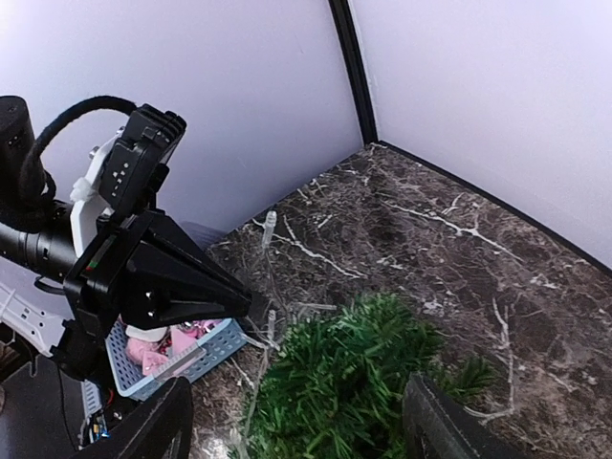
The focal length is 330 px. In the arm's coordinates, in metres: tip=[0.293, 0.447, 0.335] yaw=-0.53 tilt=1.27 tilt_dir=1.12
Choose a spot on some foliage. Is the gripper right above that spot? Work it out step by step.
Foliage: at (332, 389)
Going straight down, the gripper lands at: (322, 422)
Error right in the image ≈ 0.005 m
Error up in the image ≈ 0.013 m
Image right, in the arm's axes = (cos(yaw), sin(yaw)) = (cos(-0.53), sin(-0.53)) = (0.863, -0.506)
Image up, in the arm's axes = (-sin(yaw), cos(yaw)) = (0.506, 0.863)
Move = error right × image right + error up × image up = 0.005 × (0.863, -0.506) + 0.013 × (0.506, 0.863) = (0.011, 0.009) m
Goal = tip + move = (0.293, 0.447) + (0.011, 0.009) = (0.304, 0.456) m
Length of the move = √(0.011² + 0.009²) = 0.014 m
Lined up (within 0.02 m)? 0.014 < 0.02, so yes
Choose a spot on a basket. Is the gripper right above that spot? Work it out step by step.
Basket: at (224, 339)
Going straight down, the gripper lands at: (322, 422)
Error right in the image ≈ -0.183 m
Error up in the image ≈ 0.180 m
Image right, in the arm's axes = (cos(yaw), sin(yaw)) = (cos(-0.53), sin(-0.53)) = (0.863, -0.506)
Image up, in the arm's axes = (-sin(yaw), cos(yaw)) = (0.506, 0.863)
Move = error right × image right + error up × image up = -0.183 × (0.863, -0.506) + 0.180 × (0.506, 0.863) = (-0.067, 0.248) m
Goal = tip + move = (0.293, 0.447) + (-0.067, 0.248) = (0.226, 0.695) m
Length of the move = √((-0.067)² + 0.248²) = 0.257 m
Lined up (within 0.02 m)? 0.257 ≥ 0.02, so no
